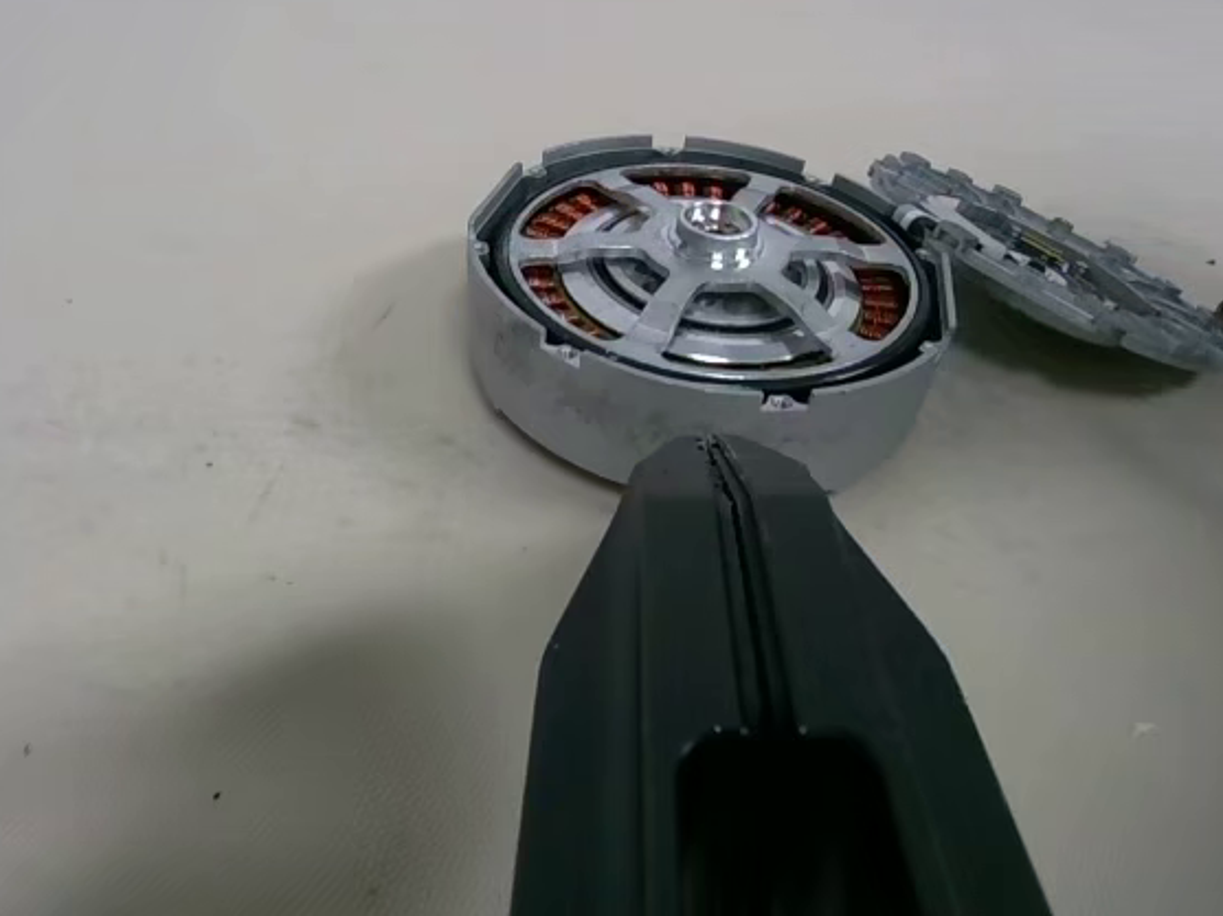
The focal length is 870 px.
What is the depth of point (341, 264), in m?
0.19
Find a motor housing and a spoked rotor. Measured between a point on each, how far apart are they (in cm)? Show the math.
Motor housing: at (589, 403), depth ≈ 14.0 cm
Spoked rotor: at (710, 258), depth ≈ 16.1 cm
Offset across the image ≈ 3.4 cm
Depth offset = 16.1 − 14.0 = 2.1 cm
Total distance = √(offset across the image² + depth offset²) = √(3.4² + 2.1²) = 4.0 cm
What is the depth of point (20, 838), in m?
0.10
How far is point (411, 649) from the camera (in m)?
0.12
